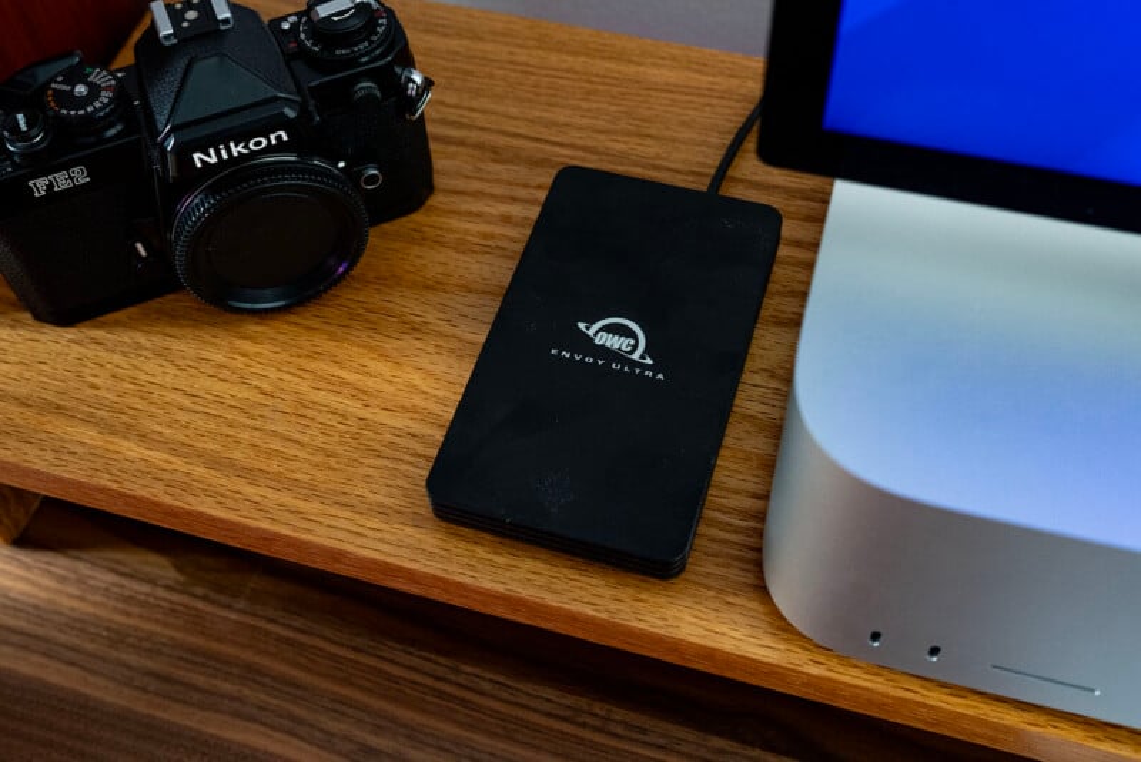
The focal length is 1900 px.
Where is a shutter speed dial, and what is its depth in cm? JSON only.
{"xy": [86, 100], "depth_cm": 54.9}
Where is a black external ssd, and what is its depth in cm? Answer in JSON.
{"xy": [611, 373], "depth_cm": 56.1}
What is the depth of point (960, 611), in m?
0.49
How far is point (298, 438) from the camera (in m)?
0.57
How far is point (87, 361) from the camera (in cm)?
59.0
